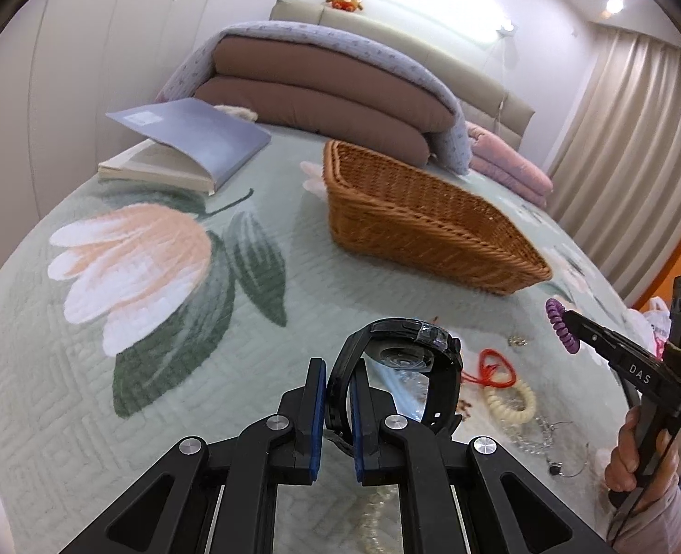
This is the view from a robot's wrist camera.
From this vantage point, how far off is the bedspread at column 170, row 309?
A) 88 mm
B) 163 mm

B

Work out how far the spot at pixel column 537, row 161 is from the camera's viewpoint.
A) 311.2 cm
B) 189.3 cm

B

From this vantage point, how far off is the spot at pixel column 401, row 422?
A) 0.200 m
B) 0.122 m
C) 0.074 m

C

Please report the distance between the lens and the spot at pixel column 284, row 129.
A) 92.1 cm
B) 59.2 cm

B

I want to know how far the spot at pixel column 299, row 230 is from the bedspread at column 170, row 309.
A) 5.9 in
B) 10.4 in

A

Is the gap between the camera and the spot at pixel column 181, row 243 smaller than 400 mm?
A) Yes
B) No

A

